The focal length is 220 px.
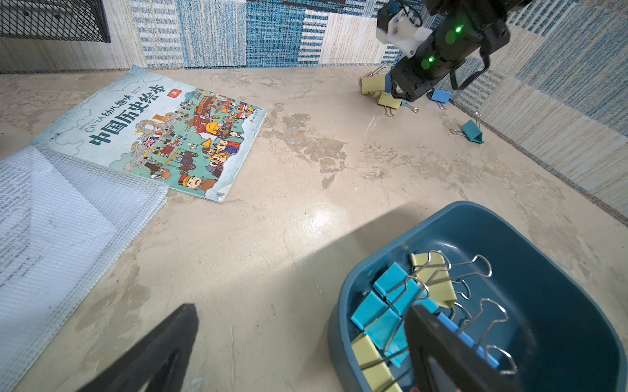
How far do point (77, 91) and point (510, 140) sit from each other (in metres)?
0.909

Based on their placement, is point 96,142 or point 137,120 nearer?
point 96,142

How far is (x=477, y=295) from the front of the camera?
25.3cm

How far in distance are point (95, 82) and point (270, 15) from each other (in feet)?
1.108

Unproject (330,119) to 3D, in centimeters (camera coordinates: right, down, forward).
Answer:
(5.1, -12.6, 41.9)

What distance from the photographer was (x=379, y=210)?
0.996 ft

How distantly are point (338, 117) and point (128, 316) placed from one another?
398 mm

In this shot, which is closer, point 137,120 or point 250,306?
point 250,306

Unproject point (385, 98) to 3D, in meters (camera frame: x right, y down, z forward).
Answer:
(0.185, -0.194, 0.498)

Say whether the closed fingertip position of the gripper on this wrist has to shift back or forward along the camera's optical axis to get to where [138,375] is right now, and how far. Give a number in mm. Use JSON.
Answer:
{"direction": "back", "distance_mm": 36}

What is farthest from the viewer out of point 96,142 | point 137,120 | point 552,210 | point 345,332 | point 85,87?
point 552,210

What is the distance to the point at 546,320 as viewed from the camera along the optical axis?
22.7 centimetres

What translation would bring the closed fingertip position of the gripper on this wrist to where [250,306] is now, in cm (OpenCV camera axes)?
(-4.8, 4.8, 10.2)

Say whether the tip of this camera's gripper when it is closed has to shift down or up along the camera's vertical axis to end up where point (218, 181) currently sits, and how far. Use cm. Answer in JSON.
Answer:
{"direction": "up", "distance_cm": 6.0}

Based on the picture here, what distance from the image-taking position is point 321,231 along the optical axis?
0.859 feet

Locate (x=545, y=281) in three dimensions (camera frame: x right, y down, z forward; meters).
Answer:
(0.251, 0.090, 0.228)

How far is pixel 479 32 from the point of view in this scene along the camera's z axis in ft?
0.833

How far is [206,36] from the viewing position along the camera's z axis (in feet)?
1.385

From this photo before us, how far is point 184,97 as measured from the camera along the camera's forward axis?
1.109ft

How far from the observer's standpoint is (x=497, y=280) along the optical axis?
26.1 centimetres

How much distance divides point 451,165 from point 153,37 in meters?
0.579

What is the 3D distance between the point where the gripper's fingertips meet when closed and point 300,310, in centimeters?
12.2

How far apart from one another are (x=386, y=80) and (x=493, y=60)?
327mm

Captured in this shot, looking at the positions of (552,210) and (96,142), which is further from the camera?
(552,210)

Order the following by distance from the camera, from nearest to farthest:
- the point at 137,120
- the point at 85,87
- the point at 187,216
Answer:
the point at 187,216 < the point at 137,120 < the point at 85,87

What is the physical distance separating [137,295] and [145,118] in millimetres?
222

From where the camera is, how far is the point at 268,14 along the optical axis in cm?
45.6
